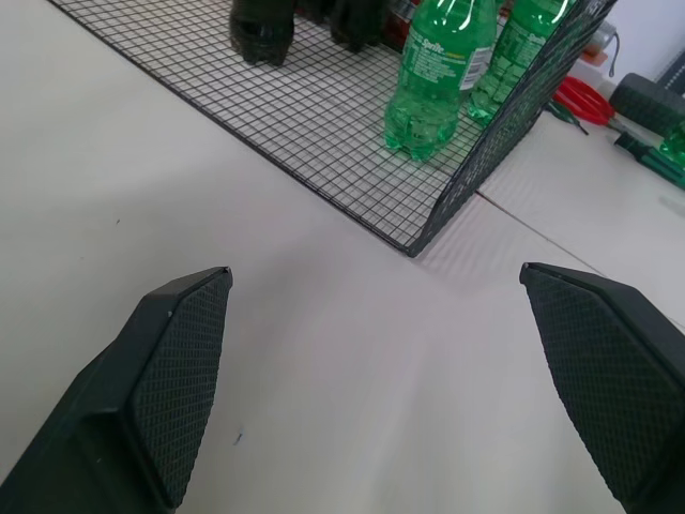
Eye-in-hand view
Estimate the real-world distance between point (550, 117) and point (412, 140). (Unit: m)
I'd say 0.271 meters.

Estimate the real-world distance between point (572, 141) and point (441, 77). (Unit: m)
I'd say 0.265 meters.

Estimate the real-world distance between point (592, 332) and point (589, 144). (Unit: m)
I'd say 0.504 meters.

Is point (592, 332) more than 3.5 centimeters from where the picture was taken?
Yes.

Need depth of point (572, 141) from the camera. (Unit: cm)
Roughly 48.2 centimeters.

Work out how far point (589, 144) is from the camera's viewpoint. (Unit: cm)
Roughly 48.9 centimeters from the viewpoint.

